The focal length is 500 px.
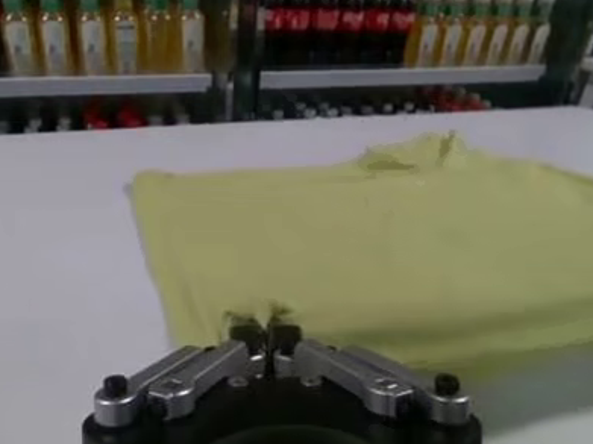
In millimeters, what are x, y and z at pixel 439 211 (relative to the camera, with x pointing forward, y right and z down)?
(509, 137, -11)

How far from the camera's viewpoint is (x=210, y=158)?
561 millimetres

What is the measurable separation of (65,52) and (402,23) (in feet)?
2.664

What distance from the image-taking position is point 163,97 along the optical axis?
1286mm

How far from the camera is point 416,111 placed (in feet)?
5.096

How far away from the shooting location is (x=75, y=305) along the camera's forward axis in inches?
13.00

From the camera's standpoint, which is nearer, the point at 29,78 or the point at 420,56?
the point at 29,78

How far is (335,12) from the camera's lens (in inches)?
47.07

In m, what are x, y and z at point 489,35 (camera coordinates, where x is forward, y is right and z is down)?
(1.401, 0.512, -0.502)

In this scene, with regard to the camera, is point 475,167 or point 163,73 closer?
point 475,167

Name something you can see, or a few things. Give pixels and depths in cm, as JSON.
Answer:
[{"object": "T-shirt", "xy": [431, 252], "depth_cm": 44.1}]

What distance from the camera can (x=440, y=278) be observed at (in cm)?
40.5

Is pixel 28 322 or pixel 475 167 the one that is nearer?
pixel 28 322

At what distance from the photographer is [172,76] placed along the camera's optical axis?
1076 millimetres

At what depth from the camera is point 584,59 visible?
137.5 cm

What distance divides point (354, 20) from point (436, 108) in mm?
440

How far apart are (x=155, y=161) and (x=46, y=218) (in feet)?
0.499

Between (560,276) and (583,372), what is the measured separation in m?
0.101
